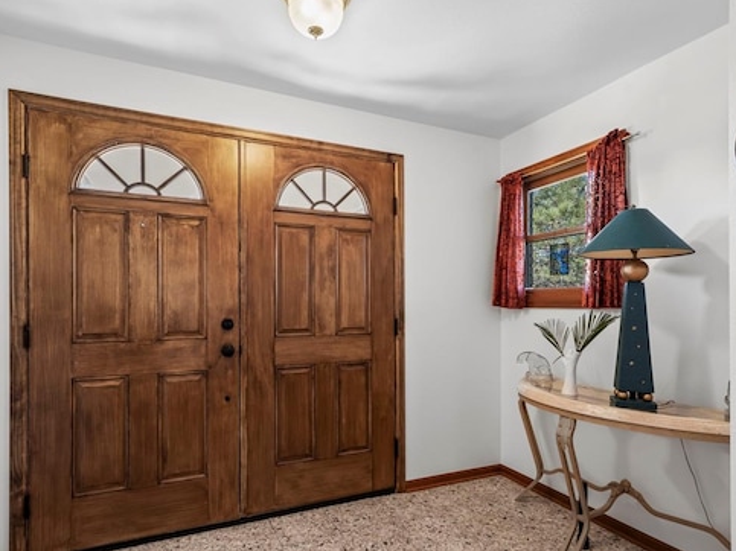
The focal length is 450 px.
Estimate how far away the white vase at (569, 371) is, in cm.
233.0
